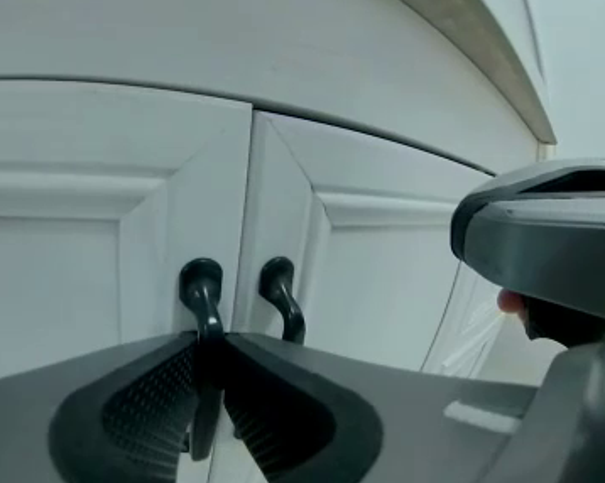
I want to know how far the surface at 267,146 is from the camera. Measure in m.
about 0.102 m
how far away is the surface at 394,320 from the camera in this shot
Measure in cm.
about 20.7 cm
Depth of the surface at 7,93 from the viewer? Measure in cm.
about 3.7 cm
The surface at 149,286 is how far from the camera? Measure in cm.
about 8.9 cm
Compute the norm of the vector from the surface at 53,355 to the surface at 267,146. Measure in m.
about 0.148 m
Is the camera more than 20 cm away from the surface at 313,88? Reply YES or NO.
NO
